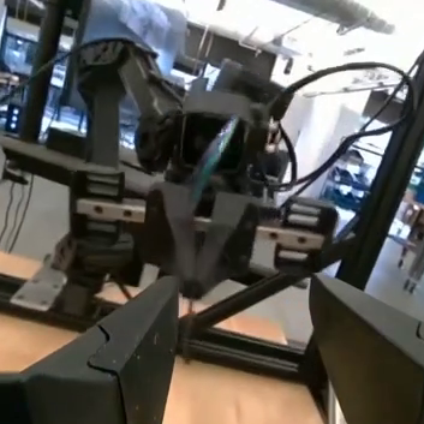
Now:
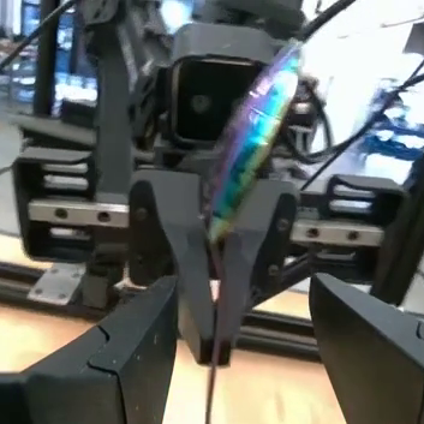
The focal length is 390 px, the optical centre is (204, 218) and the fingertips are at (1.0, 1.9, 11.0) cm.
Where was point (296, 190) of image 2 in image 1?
[260, 203]
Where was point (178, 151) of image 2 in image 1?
[181, 173]
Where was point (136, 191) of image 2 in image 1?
[151, 196]
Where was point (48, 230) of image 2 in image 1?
[85, 223]
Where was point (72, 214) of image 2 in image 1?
[106, 210]
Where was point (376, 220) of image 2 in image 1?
[319, 230]
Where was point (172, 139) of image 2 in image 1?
[178, 164]
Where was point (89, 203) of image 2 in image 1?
[117, 204]
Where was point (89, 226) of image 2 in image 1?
[116, 220]
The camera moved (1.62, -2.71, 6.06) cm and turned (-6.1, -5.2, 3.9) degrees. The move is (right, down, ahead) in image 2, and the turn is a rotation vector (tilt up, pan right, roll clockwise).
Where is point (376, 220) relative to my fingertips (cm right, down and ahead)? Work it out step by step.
Same point in image 1: (319, 230)
Lens distortion: small
Corrected for the turn = (319, 230) rotated by (6.1, 5.2, -3.9) degrees = (358, 179)
Shift in y = 179 - 220 = -41 px
Pixels from centre = 179 - 218 = -39 px
Depth = (focal length * move down - pixels from centre * move ahead) / shift = (390 * (-2.71) - (-39) * 6.06) / (-41) = (-1056.9 - (-236.34)) / (-41) = -820.56 / (-41) = 20.0 cm
Right of the camera = (x - centre x) * depth / focal length = (376 - 204) * 20.0 / 390 = 8.8 cm
Down from the camera = (y - centre y) * depth / focal length = (220 - 218) * 20.0 / 390 = 0.1 cm
Offset = (right, down, depth) - fingertips = (8.8, 0.1, 20.0) - (1.0, 1.9, 11.0) = (7.8, -1.8, 9.0) cm
Between the fingers? no
